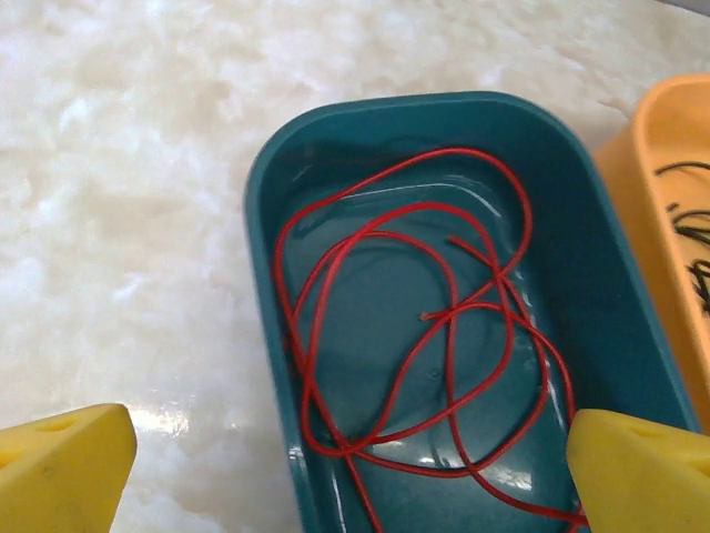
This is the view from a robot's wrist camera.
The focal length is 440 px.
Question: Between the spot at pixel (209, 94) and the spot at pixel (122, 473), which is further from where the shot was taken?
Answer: Looks like the spot at pixel (209, 94).

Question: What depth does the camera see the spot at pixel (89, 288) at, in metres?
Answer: About 0.214 meters from the camera.

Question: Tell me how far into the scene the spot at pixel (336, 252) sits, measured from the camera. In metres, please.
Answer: Maybe 0.229 meters.

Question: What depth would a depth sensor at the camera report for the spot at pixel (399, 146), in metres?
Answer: Somewhere near 0.217 meters.

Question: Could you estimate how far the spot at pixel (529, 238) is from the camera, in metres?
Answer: The camera is 0.243 meters from the spot at pixel (529, 238).

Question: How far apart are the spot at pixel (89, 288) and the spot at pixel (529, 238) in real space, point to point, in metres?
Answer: Best guess: 0.233 meters.

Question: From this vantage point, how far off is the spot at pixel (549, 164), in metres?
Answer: It's roughly 0.229 meters from the lens.

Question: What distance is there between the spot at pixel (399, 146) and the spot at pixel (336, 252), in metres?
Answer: Straight line: 0.062 meters.

